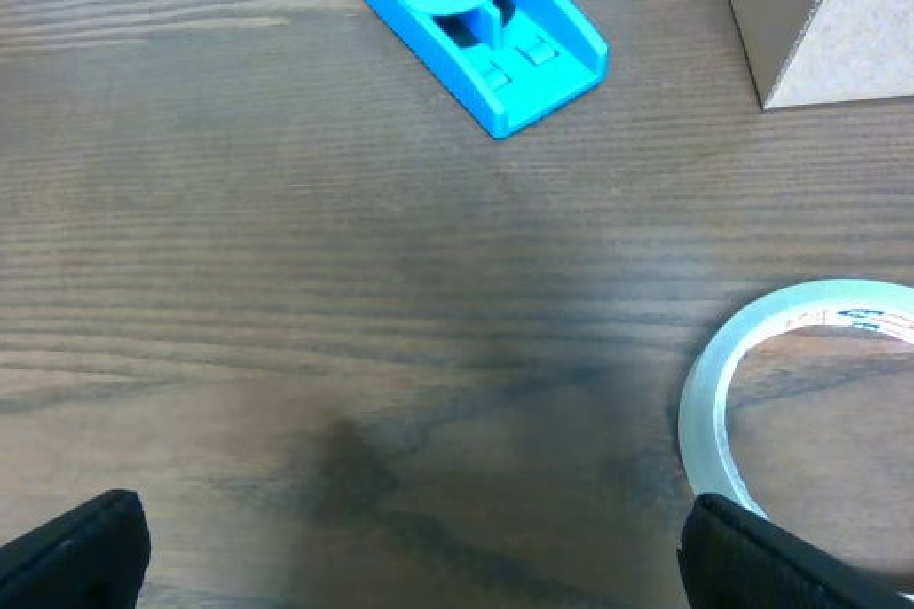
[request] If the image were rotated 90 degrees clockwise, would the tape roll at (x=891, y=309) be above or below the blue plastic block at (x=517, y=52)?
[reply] below
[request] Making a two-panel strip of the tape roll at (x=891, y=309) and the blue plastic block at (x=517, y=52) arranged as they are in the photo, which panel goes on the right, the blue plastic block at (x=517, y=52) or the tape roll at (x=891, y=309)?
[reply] the tape roll
